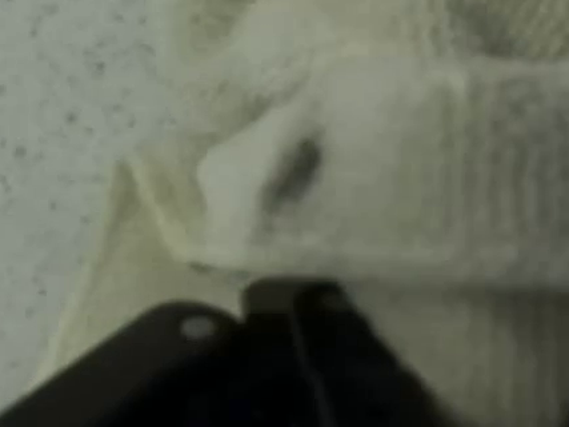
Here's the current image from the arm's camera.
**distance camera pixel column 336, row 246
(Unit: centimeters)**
13.0 centimeters.

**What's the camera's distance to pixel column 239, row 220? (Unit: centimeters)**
14.3 centimeters.

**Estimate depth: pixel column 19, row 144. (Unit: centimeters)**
18.0 centimeters.

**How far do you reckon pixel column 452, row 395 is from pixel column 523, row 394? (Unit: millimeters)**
8 millimeters.

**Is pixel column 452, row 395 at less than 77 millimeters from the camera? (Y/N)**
N.

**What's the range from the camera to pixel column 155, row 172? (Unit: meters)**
0.174 meters.

